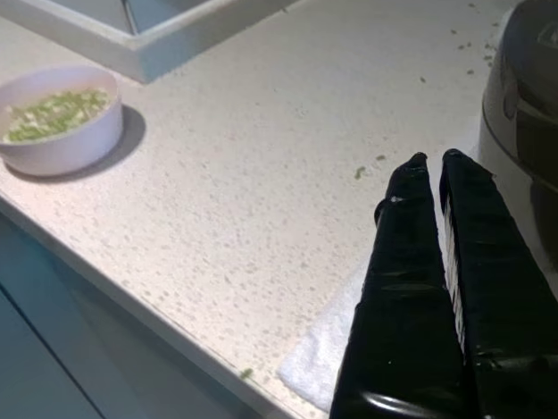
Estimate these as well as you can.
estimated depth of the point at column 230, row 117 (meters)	0.56
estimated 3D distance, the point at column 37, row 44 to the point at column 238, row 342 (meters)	0.49
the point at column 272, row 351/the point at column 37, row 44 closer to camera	point at column 272, row 351
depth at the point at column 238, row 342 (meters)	0.38
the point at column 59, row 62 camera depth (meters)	0.67
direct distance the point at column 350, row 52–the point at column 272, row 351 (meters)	0.37
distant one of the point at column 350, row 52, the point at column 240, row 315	point at column 350, row 52
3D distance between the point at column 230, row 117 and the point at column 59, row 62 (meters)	0.23
